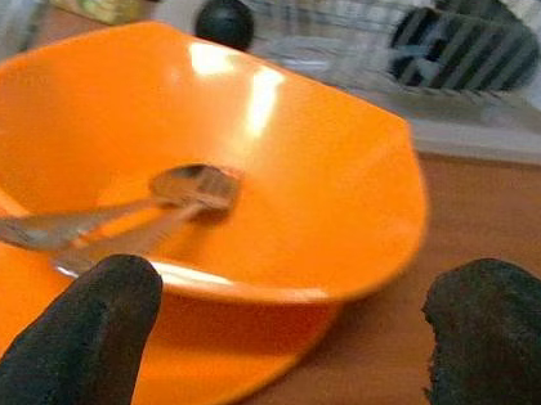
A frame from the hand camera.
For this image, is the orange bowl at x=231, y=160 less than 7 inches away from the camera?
No.

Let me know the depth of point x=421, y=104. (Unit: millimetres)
About 440 millimetres.

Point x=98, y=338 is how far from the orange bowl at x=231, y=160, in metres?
About 0.22 metres.

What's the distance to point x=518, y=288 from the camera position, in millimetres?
About 85 millimetres.

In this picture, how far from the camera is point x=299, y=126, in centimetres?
About 29 centimetres.

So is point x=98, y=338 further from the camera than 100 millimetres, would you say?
No.

